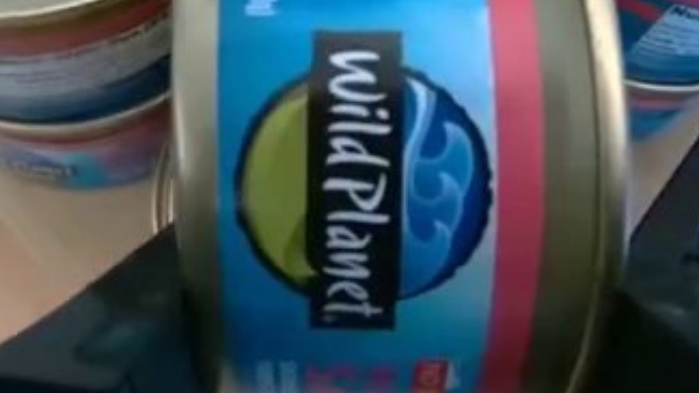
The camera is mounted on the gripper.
(1) Fingertips to the held can @ 391,141, what's the distance? Use cm.
Solution: 4.2 cm
